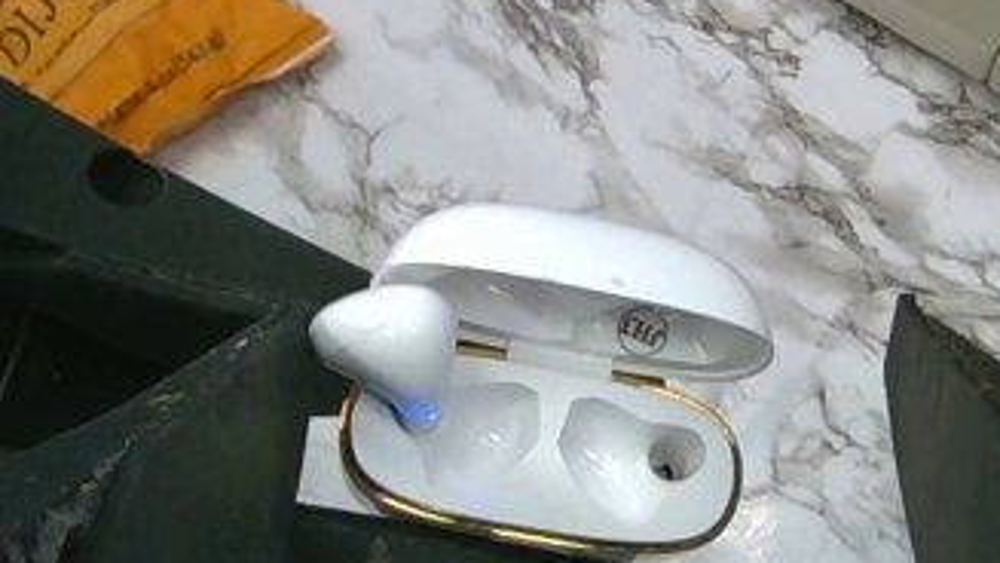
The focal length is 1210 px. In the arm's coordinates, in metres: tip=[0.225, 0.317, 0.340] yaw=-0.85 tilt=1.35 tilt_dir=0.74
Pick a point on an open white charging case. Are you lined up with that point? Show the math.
Open white charging case: at (576, 432)
Where the gripper would land if lowered vertically: (607, 380)
Error right in the picture: about -0.004 m
Error up in the picture: about -0.006 m
Picture right, in the arm's axes = (cos(yaw), sin(yaw)) = (cos(-0.85), sin(-0.85)) = (0.660, -0.751)
Picture up, in the arm's axes = (-sin(yaw), cos(yaw)) = (0.751, 0.660)
Move = error right * picture right + error up * picture up = -0.004 * (0.660, -0.751) + (-0.006) * (0.751, 0.660) = (-0.007, -0.001) m
Target = tip + move = (0.225, 0.317) + (-0.007, -0.001) = (0.218, 0.316) m
Distance to move = sqrt((-0.007)^2 + (-0.001)^2) = 0.007 m
Lined up (within 0.02 m)? 0.007 < 0.02, so yes
